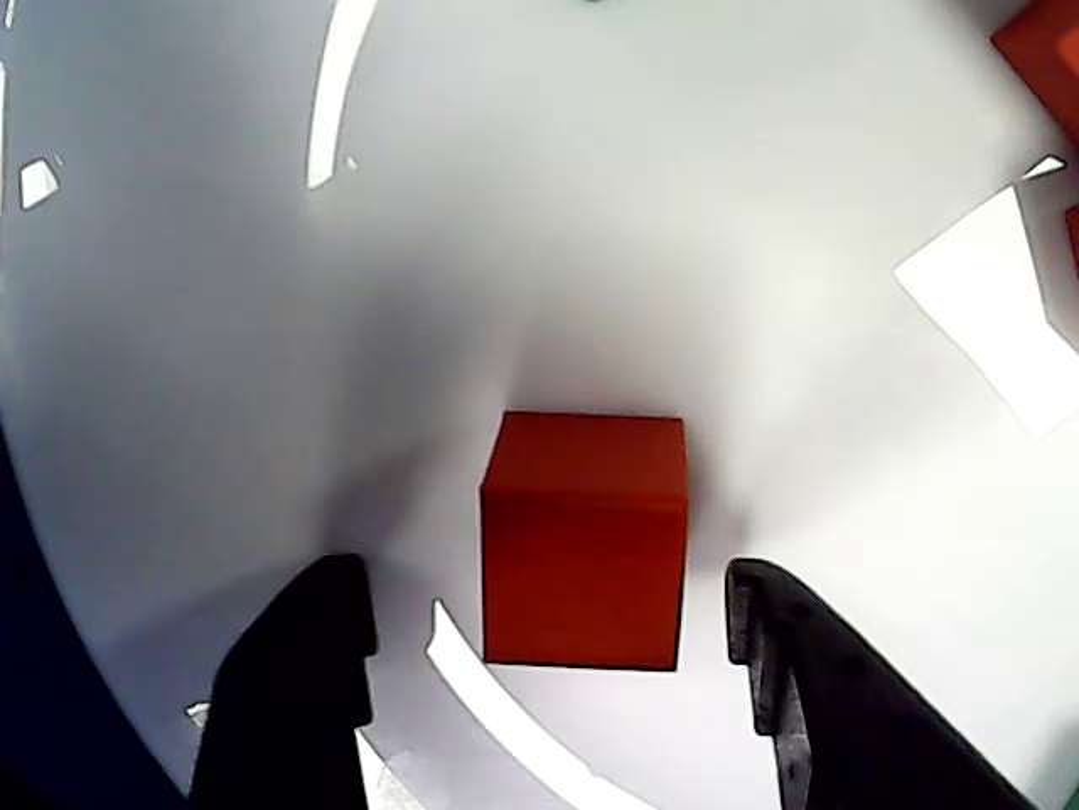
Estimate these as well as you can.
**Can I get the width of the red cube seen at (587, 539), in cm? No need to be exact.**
2

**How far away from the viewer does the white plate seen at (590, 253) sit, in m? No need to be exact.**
0.10

